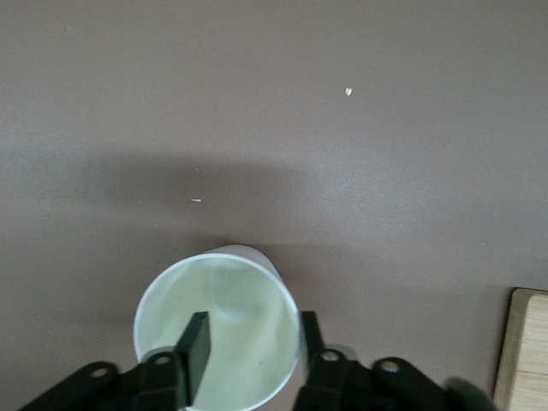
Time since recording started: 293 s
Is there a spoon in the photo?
No, there is no spoon in the photo.
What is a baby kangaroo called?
A joey
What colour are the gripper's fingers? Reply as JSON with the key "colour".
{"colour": "black"}
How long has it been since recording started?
It has been 293 seconds since recording started.
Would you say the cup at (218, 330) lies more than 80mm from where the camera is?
Yes
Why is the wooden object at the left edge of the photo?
The wooden object is actually at the right edge of the photo, not the left.
